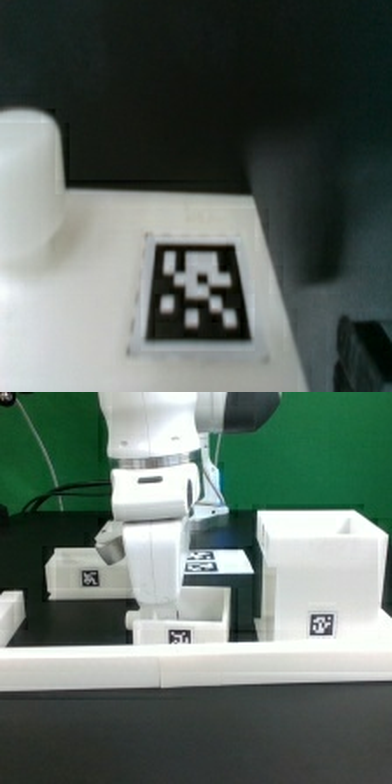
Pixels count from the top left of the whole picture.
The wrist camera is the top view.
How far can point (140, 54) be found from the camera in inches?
2.94

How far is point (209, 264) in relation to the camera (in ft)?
0.240

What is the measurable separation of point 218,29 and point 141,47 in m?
0.020

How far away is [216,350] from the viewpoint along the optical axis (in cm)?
6.0

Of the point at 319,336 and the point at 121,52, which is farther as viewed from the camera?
the point at 319,336

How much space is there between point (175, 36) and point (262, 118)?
0.090 feet

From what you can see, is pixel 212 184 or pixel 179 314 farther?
pixel 212 184

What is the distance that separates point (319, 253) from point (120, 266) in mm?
62

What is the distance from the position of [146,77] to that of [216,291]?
0.037 metres

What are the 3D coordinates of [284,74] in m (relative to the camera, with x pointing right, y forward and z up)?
(0.024, 0.077, 0.019)

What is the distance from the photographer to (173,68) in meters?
0.076

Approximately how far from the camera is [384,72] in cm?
7.8

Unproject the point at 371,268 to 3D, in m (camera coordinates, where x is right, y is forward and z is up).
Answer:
(0.058, 0.093, -0.013)

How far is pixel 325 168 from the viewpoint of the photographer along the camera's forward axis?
0.084 m

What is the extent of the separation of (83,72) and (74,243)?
1.01 inches

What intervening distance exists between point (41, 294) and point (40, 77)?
1.29 inches

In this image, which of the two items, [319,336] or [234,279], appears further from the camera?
[319,336]

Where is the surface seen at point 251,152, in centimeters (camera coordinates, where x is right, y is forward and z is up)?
(1.6, 8.2, 0.7)

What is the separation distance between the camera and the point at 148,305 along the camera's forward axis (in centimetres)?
6.5

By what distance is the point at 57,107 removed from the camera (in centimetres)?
7.7

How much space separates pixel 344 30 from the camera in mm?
75
